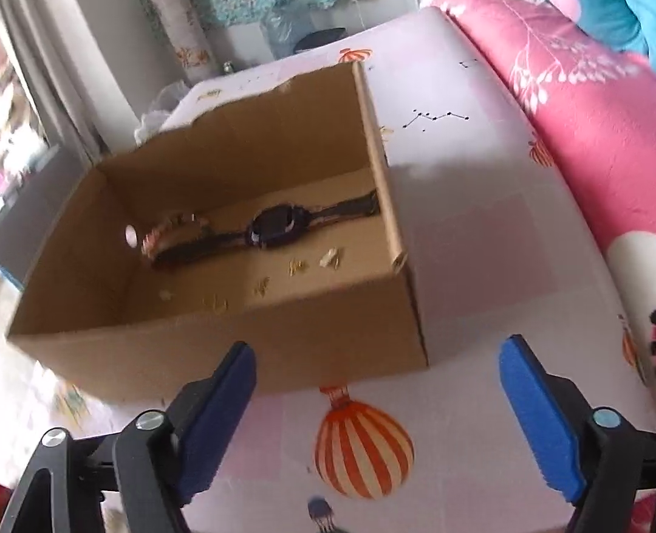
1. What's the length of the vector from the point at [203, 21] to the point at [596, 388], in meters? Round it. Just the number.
2.25
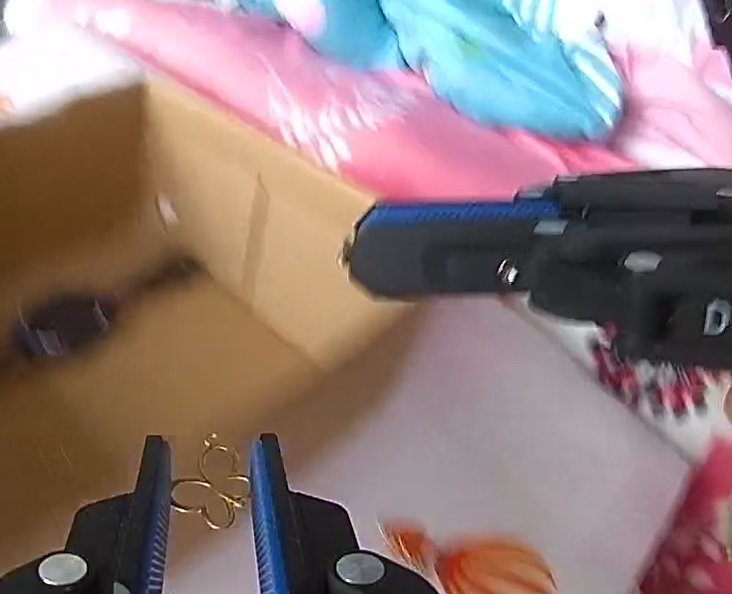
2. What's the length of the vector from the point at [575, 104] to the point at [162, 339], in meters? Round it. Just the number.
0.50
